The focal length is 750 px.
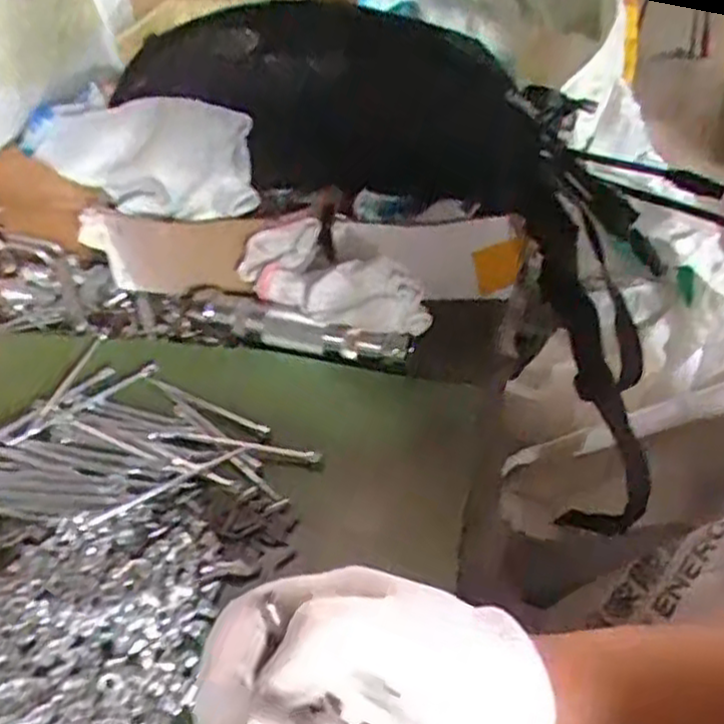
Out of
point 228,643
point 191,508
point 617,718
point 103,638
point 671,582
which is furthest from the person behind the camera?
point 671,582

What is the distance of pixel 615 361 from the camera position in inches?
19.88

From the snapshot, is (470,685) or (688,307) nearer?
(470,685)

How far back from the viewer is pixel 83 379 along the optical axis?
0.45 meters

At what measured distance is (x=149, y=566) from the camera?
353 mm

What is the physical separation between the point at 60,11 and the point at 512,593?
50.3cm

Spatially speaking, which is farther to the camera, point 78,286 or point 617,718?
point 78,286

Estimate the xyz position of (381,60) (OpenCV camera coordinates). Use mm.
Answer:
(12, -187, 465)

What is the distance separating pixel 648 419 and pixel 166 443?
342 mm

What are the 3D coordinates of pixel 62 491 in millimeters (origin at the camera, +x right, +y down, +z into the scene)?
(-155, 67, 389)

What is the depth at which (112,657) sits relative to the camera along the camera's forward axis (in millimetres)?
321

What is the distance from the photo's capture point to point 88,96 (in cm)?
45.2

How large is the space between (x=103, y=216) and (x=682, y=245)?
46.4 centimetres

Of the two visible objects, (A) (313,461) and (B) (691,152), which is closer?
(A) (313,461)

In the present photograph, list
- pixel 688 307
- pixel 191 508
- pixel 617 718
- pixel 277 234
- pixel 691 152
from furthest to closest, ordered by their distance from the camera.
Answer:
pixel 691 152, pixel 688 307, pixel 277 234, pixel 191 508, pixel 617 718

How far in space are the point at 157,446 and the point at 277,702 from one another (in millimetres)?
197

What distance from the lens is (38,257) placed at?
0.53 metres

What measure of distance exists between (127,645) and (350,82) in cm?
36.7

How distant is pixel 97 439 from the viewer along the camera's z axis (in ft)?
1.35

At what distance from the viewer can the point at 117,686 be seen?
0.31m

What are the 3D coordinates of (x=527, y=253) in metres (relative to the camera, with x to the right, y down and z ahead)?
(0.107, -0.070, 0.482)

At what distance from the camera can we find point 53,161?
0.44 m

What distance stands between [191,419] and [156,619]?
4.78 inches
